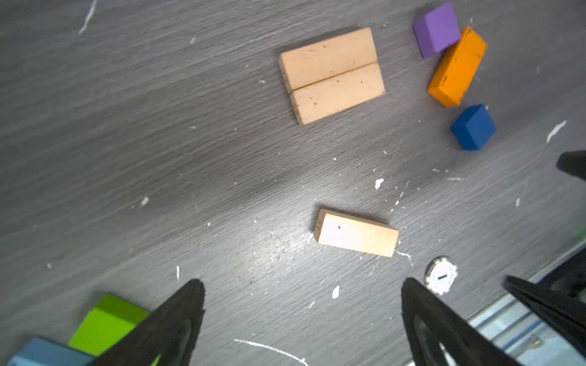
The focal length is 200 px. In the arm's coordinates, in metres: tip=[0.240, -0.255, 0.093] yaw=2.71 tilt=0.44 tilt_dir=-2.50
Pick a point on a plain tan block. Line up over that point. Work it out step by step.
Plain tan block: at (340, 230)
Where the gripper would land: (275, 231)
Error right in the picture ≈ 0.054 m
Error up in the picture ≈ 0.001 m
Picture right, in the arm's axes = (cos(yaw), sin(yaw)) = (cos(2.71), sin(2.71)) = (-0.908, 0.418)
Picture up, in the arm's axes = (-sin(yaw), cos(yaw)) = (-0.418, -0.908)
Move = error right · picture right + error up · picture up = 0.054 · (-0.908, 0.418) + 0.001 · (-0.418, -0.908) = (-0.049, 0.022) m
Goal = tip + move = (0.240, -0.255) + (-0.049, 0.022) = (0.191, -0.233) m
Length of the move = √((-0.049)² + 0.022²) = 0.054 m
Lined up already (within 0.02 m)? 0.054 ≥ 0.02, so no
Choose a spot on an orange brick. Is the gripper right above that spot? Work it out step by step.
Orange brick: at (462, 57)
Where the gripper would land: (275, 231)
Error right in the picture ≈ 0.164 m
Error up in the picture ≈ 0.141 m
Picture right, in the arm's axes = (cos(yaw), sin(yaw)) = (cos(2.71), sin(2.71)) = (-0.908, 0.418)
Picture up, in the arm's axes = (-sin(yaw), cos(yaw)) = (-0.418, -0.908)
Move = error right · picture right + error up · picture up = 0.164 · (-0.908, 0.418) + 0.141 · (-0.418, -0.908) = (-0.208, -0.059) m
Goal = tip + move = (0.240, -0.255) + (-0.208, -0.059) = (0.032, -0.314) m
Length of the move = √((-0.208)² + (-0.059)²) = 0.216 m
Lined up (within 0.02 m)? 0.216 ≥ 0.02, so no
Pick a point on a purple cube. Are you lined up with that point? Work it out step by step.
Purple cube: at (436, 28)
Where the gripper would land: (275, 231)
Error right in the picture ≈ 0.134 m
Error up in the picture ≈ 0.159 m
Picture right, in the arm's axes = (cos(yaw), sin(yaw)) = (cos(2.71), sin(2.71)) = (-0.908, 0.418)
Picture up, in the arm's axes = (-sin(yaw), cos(yaw)) = (-0.418, -0.908)
Move = error right · picture right + error up · picture up = 0.134 · (-0.908, 0.418) + 0.159 · (-0.418, -0.908) = (-0.188, -0.088) m
Goal = tip + move = (0.240, -0.255) + (-0.188, -0.088) = (0.052, -0.343) m
Length of the move = √((-0.188)² + (-0.088)²) = 0.208 m
Lined up (within 0.02 m)? 0.208 ≥ 0.02, so no
